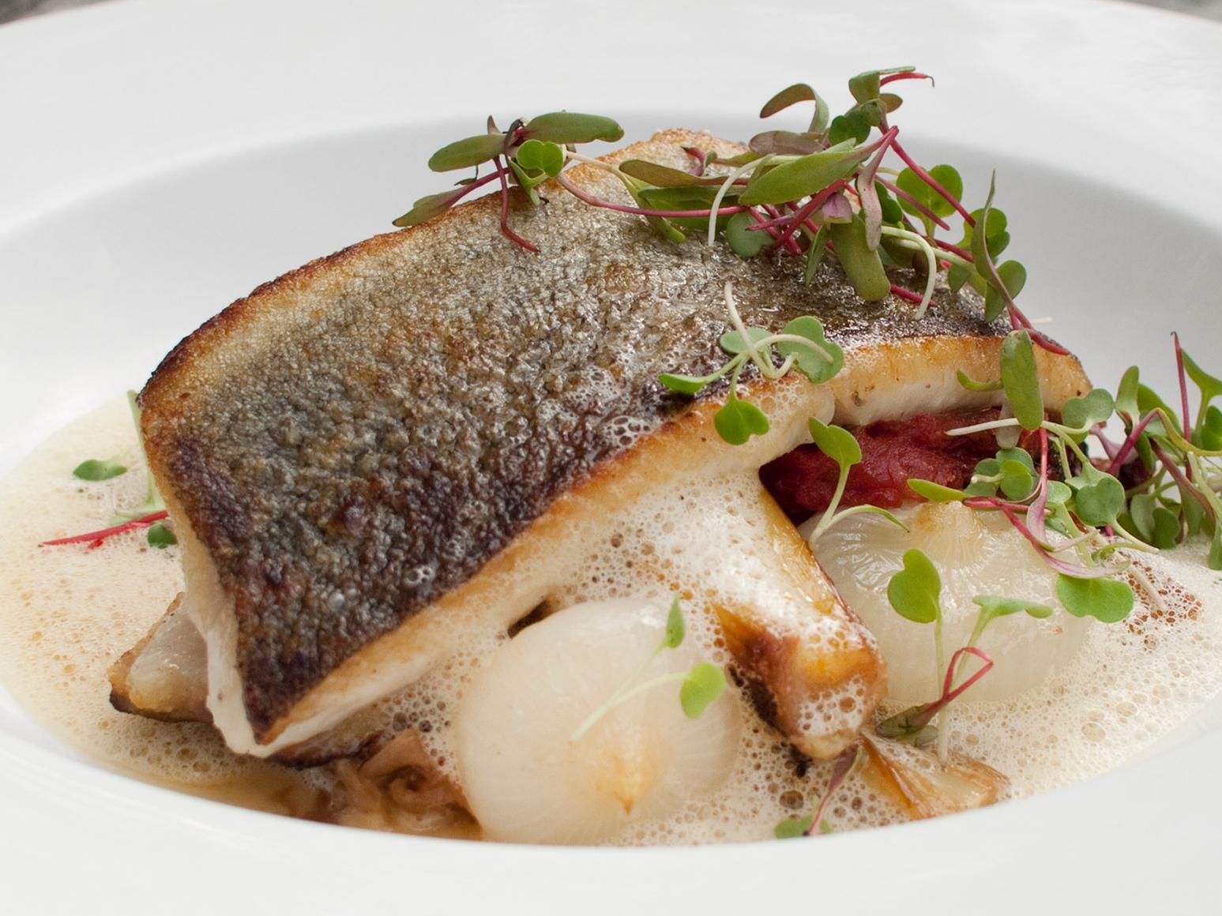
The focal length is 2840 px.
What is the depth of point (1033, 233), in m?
0.431
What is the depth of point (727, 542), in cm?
34.3
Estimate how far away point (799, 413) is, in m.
0.354
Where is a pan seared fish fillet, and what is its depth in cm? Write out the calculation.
Position in the image: (496, 455)
Opposite edges: (179, 532), (1065, 357)
Apparent span = sqrt((1065 - 179)^2 + (532 - 357)^2) = 903 px
Actual span: about 10.9 cm
Distance from the camera = focal length * actual span / apparent span = 2840 * 10.9 / 903 = 34.3 cm
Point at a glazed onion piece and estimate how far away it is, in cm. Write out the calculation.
Position in the image: (611, 751)
Opposite edges: (456, 763), (738, 696)
Apparent span = sqrt((738 - 456)^2 + (763 - 696)^2) = 290 px
Actual span: about 3.3 cm
Distance from the camera = focal length * actual span / apparent span = 2840 * 3.3 / 290 = 32.3 cm
